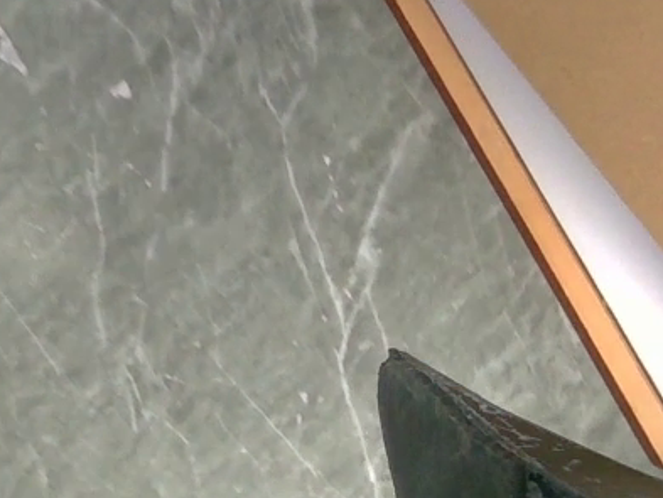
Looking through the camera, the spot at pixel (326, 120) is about 17.9 inches away.
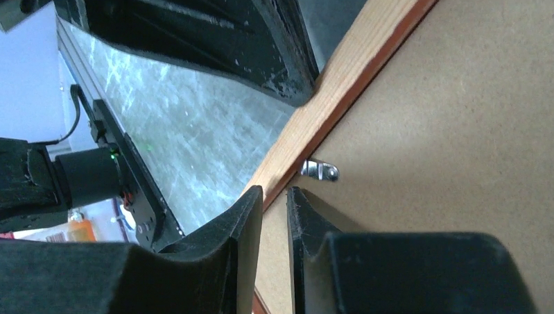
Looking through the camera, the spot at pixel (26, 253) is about 1.3 inches away.
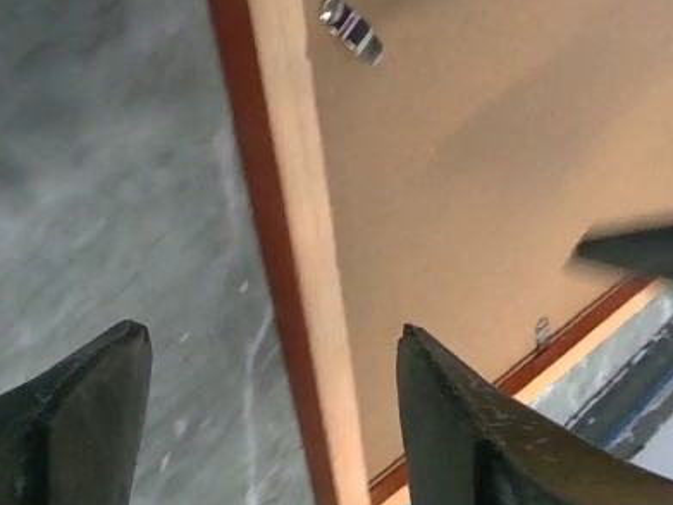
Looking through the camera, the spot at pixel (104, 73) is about 6.5 inches away.
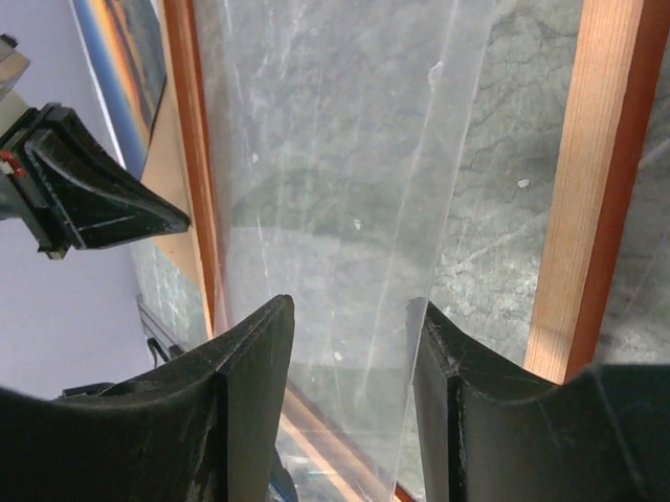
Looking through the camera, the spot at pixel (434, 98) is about 6.8 inches away.
